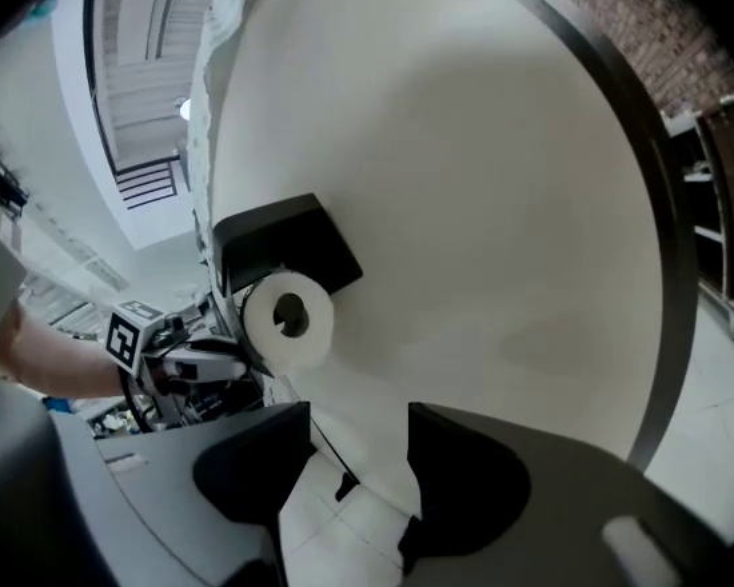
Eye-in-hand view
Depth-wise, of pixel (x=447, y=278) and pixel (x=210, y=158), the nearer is pixel (x=447, y=278).
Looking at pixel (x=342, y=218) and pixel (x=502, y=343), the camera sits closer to pixel (x=502, y=343).
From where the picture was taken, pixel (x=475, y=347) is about 0.149 metres away.
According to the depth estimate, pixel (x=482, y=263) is 0.124 metres from the camera.
